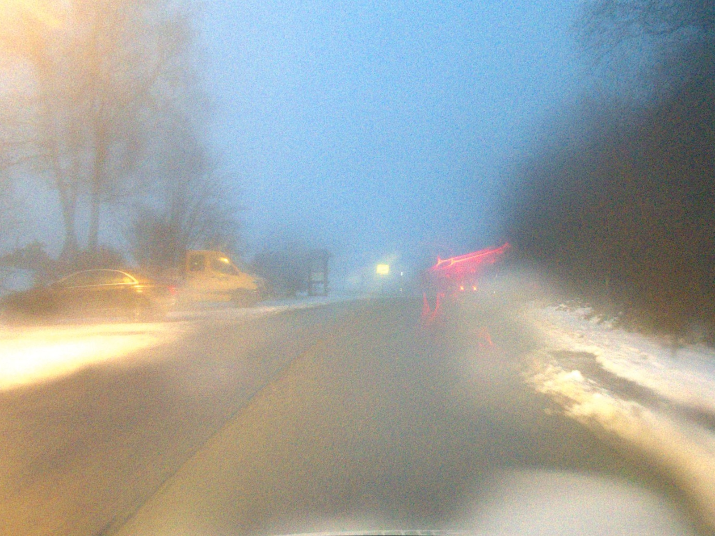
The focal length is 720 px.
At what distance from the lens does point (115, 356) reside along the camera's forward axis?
471 inches

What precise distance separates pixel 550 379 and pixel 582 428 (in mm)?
2556

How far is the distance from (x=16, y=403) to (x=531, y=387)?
20.2 feet

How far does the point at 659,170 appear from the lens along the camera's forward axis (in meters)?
12.7

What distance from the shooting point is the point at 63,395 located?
333 inches

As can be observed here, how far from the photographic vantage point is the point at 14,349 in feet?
40.2

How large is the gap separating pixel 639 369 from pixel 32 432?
8043mm

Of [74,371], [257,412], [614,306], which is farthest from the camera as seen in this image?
[614,306]

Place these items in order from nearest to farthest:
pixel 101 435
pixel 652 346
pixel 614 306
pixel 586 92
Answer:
pixel 101 435 < pixel 652 346 < pixel 586 92 < pixel 614 306

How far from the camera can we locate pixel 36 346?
1359 cm

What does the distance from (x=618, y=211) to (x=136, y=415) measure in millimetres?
9711

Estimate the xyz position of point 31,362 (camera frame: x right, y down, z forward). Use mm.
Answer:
(-4765, 1321, 10738)

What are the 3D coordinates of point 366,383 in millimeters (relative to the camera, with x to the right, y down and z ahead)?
(123, 1475, 9642)

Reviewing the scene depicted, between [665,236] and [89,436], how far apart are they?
11.1 metres

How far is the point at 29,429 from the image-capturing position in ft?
22.0

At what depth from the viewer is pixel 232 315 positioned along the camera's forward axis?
73.2ft

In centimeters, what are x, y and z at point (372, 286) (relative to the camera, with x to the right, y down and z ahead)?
(138, 151, 6353)

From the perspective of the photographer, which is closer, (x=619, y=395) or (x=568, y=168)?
(x=619, y=395)

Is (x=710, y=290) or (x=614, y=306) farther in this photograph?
(x=614, y=306)

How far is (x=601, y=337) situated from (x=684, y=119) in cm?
423

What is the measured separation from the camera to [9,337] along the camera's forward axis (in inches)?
655

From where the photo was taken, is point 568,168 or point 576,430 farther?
point 568,168

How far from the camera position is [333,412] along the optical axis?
7.71m
